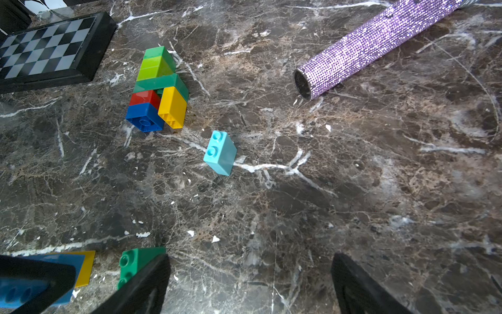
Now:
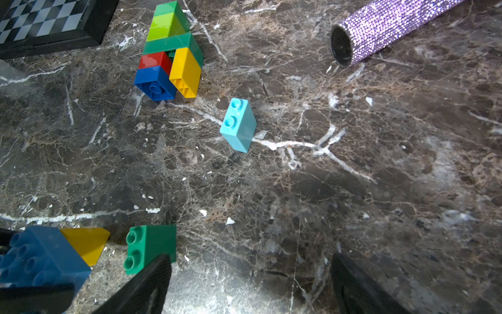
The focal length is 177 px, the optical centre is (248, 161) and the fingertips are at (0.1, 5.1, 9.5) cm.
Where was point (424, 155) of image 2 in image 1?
[373, 171]
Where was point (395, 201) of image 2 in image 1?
[353, 211]
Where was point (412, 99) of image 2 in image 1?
[361, 126]
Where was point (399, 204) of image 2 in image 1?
[356, 213]
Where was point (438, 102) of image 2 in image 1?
[380, 128]
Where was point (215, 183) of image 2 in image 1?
[201, 205]
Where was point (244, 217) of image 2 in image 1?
[228, 235]
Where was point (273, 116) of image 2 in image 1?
[251, 143]
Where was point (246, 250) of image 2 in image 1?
[230, 264]
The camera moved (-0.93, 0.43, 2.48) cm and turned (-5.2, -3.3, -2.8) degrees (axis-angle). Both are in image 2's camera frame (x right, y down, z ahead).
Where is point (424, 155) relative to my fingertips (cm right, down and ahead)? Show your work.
In image 1: (373, 171)
Lens distortion: small
With the camera's turn undone = (373, 171) rotated by (5.2, 3.3, 2.8) degrees = (388, 162)
Shift in x = 388 - 424 = -36 px
Pixels from centre = 388 - 248 = 140 px
Depth = (focal length * move right - pixels from centre * move ahead) / shift = (177 * (-0.93) - 140 * 2.48) / (-36) = (-164.61 - 347.2) / (-36) = -511.81 / (-36) = 14.2 cm
Right of the camera = (x - centre x) * depth / focal length = (424 - 248) * 14.2 / 177 = 14.1 cm
Down from the camera = (y - centre y) * depth / focal length = (155 - 161) * 14.2 / 177 = -0.5 cm
From the fingertips = (right, down, depth) - fingertips = (14.1, -0.5, 14.2) - (0.1, 5.1, 9.5) = (14.0, -5.6, 4.7) cm
Between the fingers? no
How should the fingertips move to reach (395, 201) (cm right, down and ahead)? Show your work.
In image 1: (353, 211)
Lens distortion: small
With the camera's turn undone = (353, 211) rotated by (5.2, 3.3, 2.8) degrees = (362, 201)
Shift in x = 362 - 395 = -33 px
Pixels from centre = 362 - 248 = 114 px
Depth = (focal length * move right - pixels from centre * move ahead) / shift = (177 * (-0.93) - 114 * 2.48) / (-33) = (-164.61 - 282.72) / (-33) = -447.33 / (-33) = 13.6 cm
Right of the camera ~ 11.4 cm
Down from the camera ~ 2.9 cm
From the fingertips = (right, down, depth) - fingertips = (11.4, 2.9, 13.6) - (0.1, 5.1, 9.5) = (11.3, -2.2, 4.1) cm
Between the fingers? no
